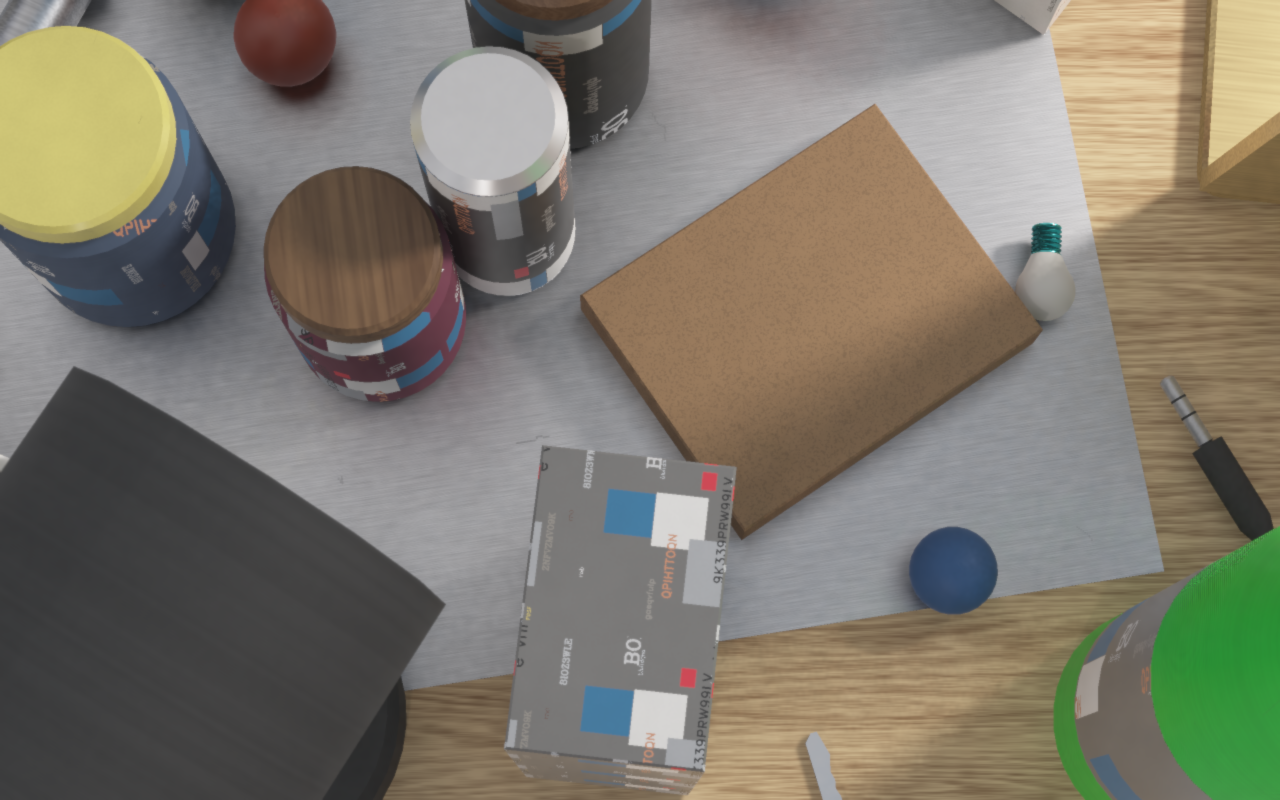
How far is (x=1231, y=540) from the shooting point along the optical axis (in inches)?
33.06

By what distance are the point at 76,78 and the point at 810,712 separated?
13.83 inches

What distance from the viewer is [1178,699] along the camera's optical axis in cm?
64.2

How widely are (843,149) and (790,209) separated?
3.2 centimetres

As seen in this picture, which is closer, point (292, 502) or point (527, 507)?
point (292, 502)

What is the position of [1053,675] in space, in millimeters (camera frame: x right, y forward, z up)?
(156, 828, -104)

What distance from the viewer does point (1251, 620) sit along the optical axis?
23.18 inches

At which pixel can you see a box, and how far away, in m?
(810, 317), 0.834 m

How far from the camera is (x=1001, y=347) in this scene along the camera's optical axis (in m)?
0.83

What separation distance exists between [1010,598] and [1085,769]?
0.08 m

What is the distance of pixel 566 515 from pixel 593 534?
0.01 metres

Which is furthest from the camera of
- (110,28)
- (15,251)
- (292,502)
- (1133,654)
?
(110,28)

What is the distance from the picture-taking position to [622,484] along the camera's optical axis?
0.67 metres

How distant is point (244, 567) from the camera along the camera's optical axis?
390mm

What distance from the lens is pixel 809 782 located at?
32.22 inches

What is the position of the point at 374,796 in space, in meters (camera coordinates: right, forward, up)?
(-0.095, 0.784, -0.142)

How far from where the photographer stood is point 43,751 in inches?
14.99

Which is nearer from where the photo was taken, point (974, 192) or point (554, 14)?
point (554, 14)

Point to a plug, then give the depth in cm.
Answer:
(1221, 468), 83.3 cm
